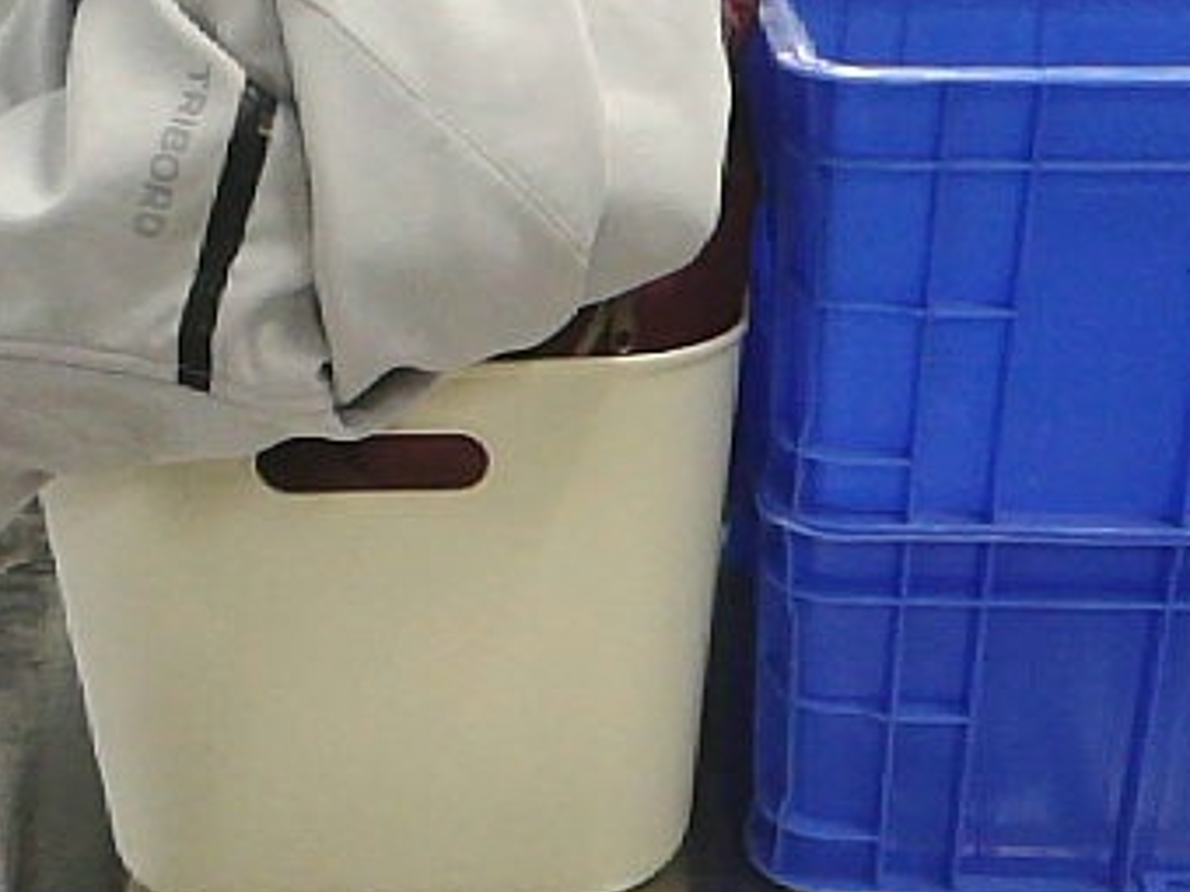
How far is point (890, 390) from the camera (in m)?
0.585
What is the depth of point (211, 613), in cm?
59.6
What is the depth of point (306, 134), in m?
0.442
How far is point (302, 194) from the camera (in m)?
0.450
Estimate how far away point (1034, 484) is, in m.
0.595
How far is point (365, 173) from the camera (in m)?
0.449
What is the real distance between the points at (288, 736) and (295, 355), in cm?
20.2
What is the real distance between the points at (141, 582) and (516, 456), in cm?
13.6
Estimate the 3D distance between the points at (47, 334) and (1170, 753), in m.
0.429
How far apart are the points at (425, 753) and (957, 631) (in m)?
0.198
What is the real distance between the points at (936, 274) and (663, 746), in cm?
20.2
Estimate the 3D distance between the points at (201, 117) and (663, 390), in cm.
18.8
